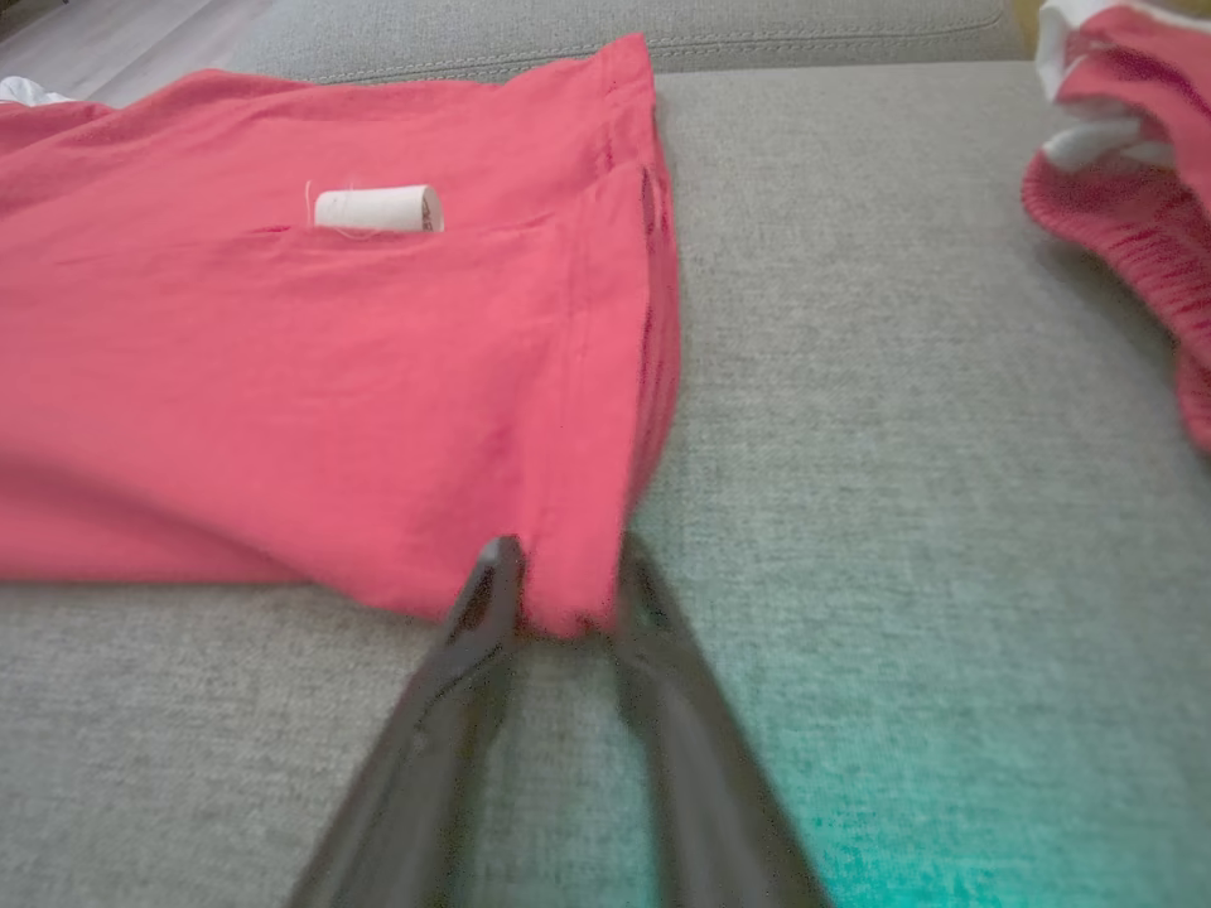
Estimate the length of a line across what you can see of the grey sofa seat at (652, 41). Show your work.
Physical span ~ 49.5 cm
Edges: (245, 41), (1021, 41)
Span in the image = 1021 - 245 = 776 px
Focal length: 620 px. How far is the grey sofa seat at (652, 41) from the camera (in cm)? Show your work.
Depth = focal length * physical span / span in the image = 620 * 49.5 / 776 = 39.5 cm
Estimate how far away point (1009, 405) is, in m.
0.112
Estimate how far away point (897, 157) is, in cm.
16.9
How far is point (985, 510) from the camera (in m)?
0.100
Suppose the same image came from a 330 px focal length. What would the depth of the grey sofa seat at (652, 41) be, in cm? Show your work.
Depth = focal length * physical span / span in the image = 330 * 49.5 / 776 = 21.1 cm
